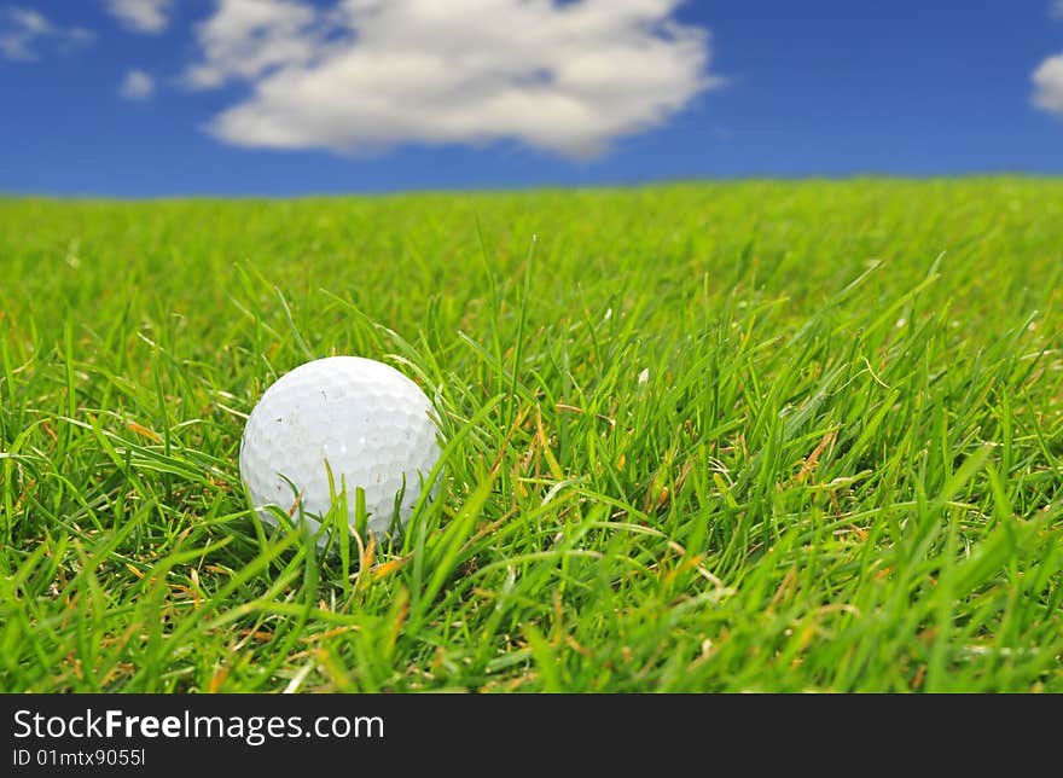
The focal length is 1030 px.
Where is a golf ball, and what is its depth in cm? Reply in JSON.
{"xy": [340, 441], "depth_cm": 22.2}
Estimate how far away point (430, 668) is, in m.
0.196
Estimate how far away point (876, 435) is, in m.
0.249
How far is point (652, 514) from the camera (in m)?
0.224
